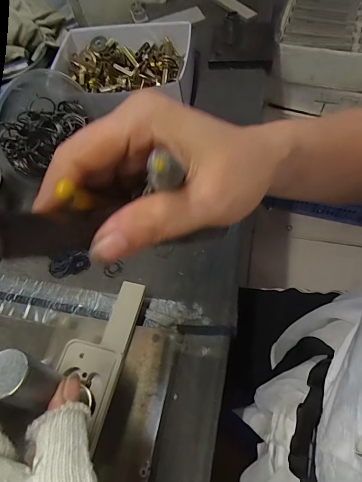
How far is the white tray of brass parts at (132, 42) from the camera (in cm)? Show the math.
Endpoints: (51, 68), (193, 58)
Actual span ~ 21.6 cm
Span in pixels = sqrt((193 - 51)**2 + (68 - 58)**2) = 142 px
Focal length ~ 330 px
Distance = focal length * actual span / span in pixels = 330 * 21.6 / 142 = 50.2 cm
